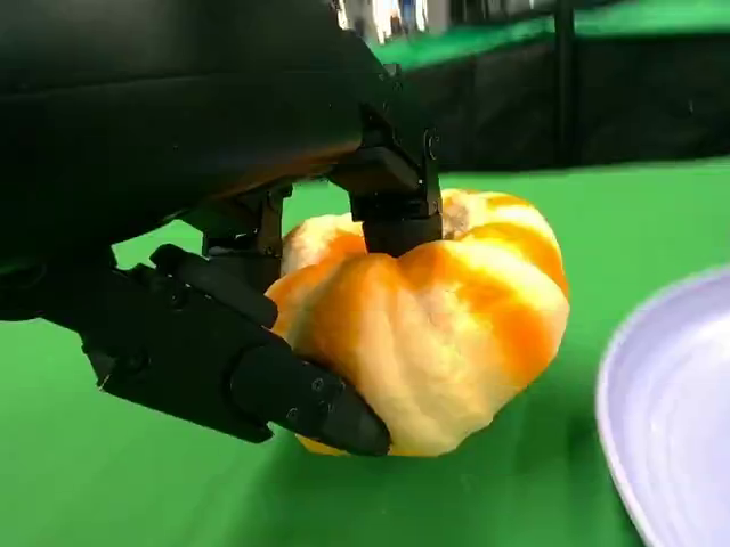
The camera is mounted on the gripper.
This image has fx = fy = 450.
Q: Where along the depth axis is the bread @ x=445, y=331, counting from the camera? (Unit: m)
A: 0.115
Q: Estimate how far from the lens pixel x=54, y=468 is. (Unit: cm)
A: 18.9
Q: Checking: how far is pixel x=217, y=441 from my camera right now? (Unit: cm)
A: 18.3
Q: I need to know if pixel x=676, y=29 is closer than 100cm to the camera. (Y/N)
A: Y
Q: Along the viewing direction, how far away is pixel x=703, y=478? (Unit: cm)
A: 12.6
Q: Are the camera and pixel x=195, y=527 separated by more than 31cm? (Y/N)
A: N
